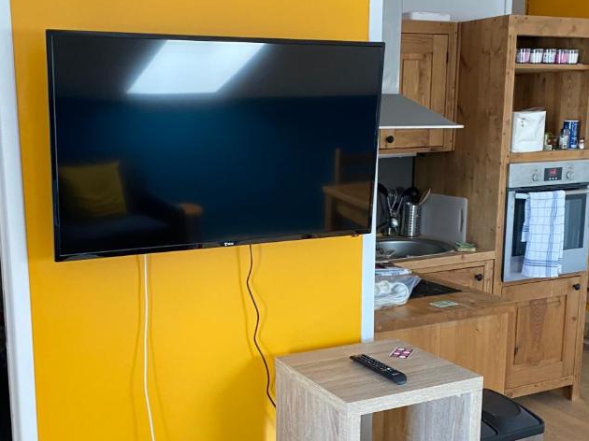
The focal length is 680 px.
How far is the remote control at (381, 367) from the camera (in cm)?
180.1
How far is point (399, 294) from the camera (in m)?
2.650
